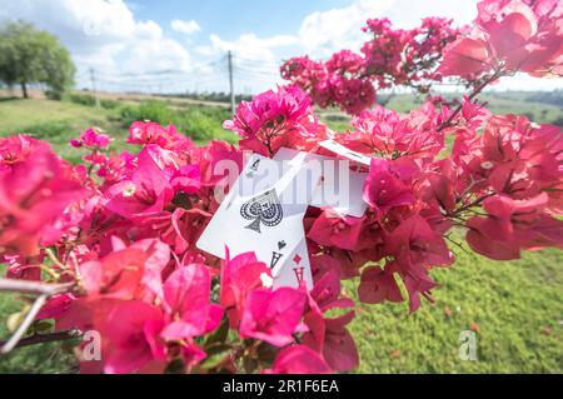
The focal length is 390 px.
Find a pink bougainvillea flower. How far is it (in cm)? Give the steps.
Location: (277, 121)
Edge pixels: (223, 125), (323, 125)
Apparent span = 323 - 223 = 100 px
True span ~ 8.0 cm
Distance = focal length * true span / apparent span = 390 * 8.0 / 100 = 31.2 cm
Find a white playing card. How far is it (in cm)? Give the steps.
Location: (262, 212)
Edge pixels: (219, 257), (305, 154)
Apparent span = sqrt((305 - 219)**2 + (257 - 154)**2) = 134 px
True span ~ 10.0 cm
Distance = focal length * true span / apparent span = 390 * 10.0 / 134 = 29.1 cm
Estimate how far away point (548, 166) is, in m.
0.284
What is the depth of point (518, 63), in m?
0.296
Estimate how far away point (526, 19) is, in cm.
29.0
